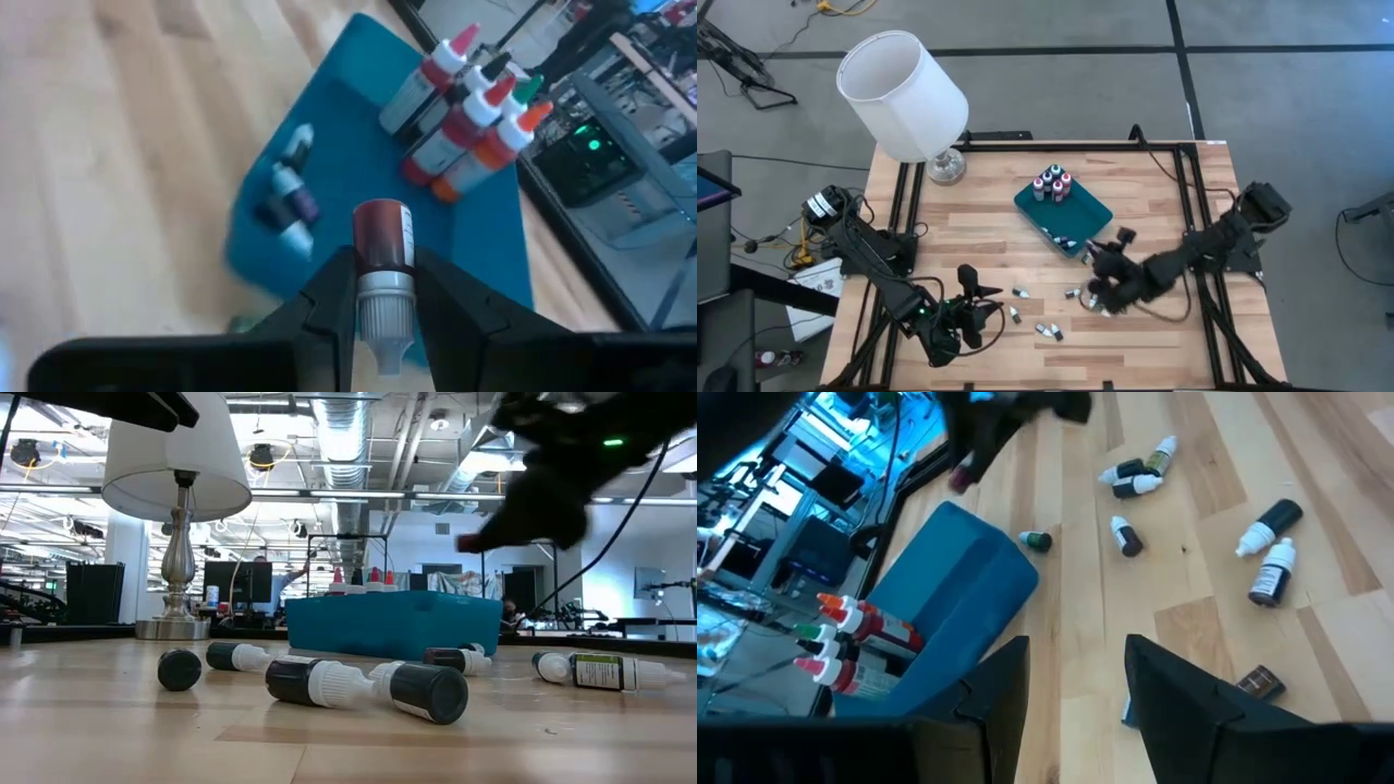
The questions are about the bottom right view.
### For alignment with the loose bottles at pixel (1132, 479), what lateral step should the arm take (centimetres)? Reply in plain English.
Measured left/right from the fingertips, the loose bottles at pixel (1132, 479) sits 7.1 centimetres right.

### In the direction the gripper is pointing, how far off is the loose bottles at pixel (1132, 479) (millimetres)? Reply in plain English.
Depth-wise, along the approach, the loose bottles at pixel (1132, 479) lies in front of the fingers by 261 millimetres.

